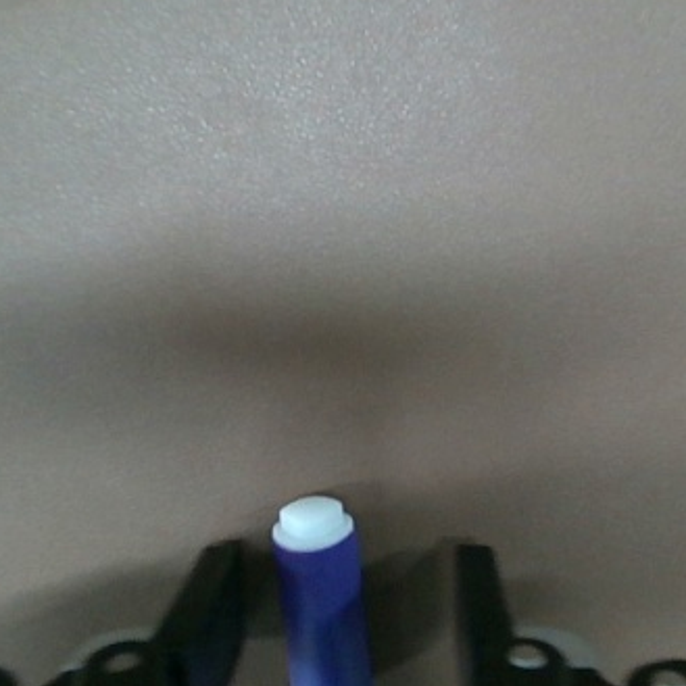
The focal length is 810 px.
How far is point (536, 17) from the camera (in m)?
0.15
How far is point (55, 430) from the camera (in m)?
0.14
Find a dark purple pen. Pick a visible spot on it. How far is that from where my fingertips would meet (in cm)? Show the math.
Where the fingertips would meet: pixel (345, 591), depth ≈ 16.4 cm
Dark purple pen: pixel (322, 614), depth ≈ 14.5 cm
Ahead = object depth - fingertip depth = 14.5 - 16.4 = -1.9 cm
Right of the fingertips ≈ -0.3 cm
Down from the fingertips ≈ -0.3 cm
Straight-line distance = sqrt(ahead^2 + right^2 + down^2) = sqrt((-1.9)^2 + (-0.3)^2 + (-0.3)^2) = 1.9 cm
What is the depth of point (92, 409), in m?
0.15
